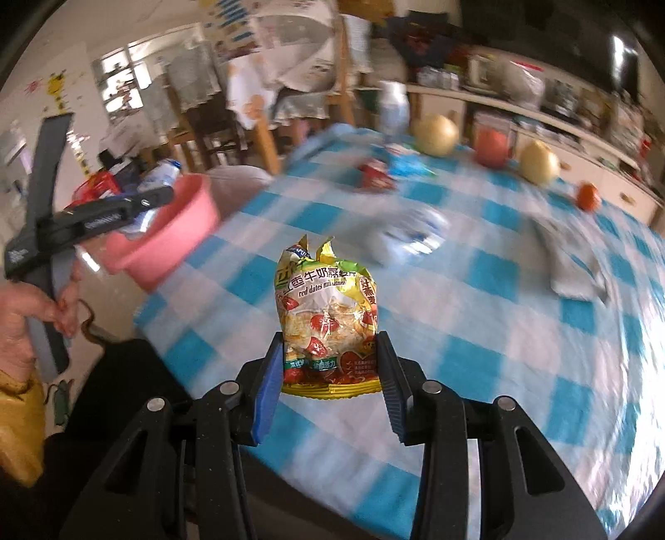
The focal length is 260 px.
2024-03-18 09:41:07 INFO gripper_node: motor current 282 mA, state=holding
<question>Give the depth of the snack wrapper located at [326, 324] relative to the camera. In m, please.</question>
<answer>0.108 metres</answer>
<question>which of the spot at pixel [502, 372] and the spot at pixel [208, 356] does the camera see from farther away</question>
<answer>the spot at pixel [208, 356]</answer>
<question>Tell me: the spot at pixel [213, 239] or the spot at pixel [256, 176], which is nearer the camera?</question>
<answer>the spot at pixel [213, 239]</answer>
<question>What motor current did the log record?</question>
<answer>282 mA</answer>
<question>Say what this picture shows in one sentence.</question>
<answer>A black gripper holds a small yellow and red snack packet in front of a table with a blue and white checked cover.</answer>
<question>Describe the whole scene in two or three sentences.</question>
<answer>A gripper in the foreground holds a colourful snack packet near a table covered with a blue and white checked cloth, where fruit, wrappers and a bottle are scattered. On the left, a hand grips another black device beside a pink tub holding some items. Behind the table are wooden chairs and a cluttered counter with drawers.</answer>
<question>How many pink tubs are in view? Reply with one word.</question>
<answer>One</answer>
